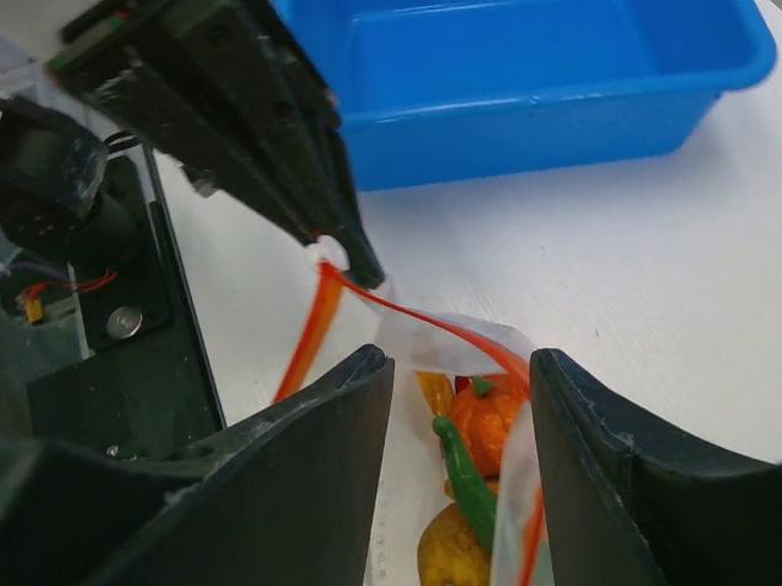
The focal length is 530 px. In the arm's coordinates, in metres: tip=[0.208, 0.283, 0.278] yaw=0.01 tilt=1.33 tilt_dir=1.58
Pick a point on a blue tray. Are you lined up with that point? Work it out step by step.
Blue tray: pixel (516, 100)
Going straight down, the gripper lands at: (466, 454)
Offset right in the image ≈ 0.035 m
Offset up in the image ≈ 0.245 m
Image right, in the arm's axes = (cos(yaw), sin(yaw)) = (cos(0.01), sin(0.01)) = (1.000, 0.010)
Image up, in the arm's axes = (-sin(yaw), cos(yaw)) = (-0.010, 1.000)
Move = offset right × image right + offset up × image up = 0.035 × (1.000, 0.010) + 0.245 × (-0.010, 1.000) = (0.033, 0.245) m
Target = tip + move = (0.208, 0.283) + (0.033, 0.245) = (0.241, 0.528) m
Distance to move = √(0.033² + 0.245²) = 0.247 m
Lined up (within 0.02 m)? 0.247 ≥ 0.02, so no
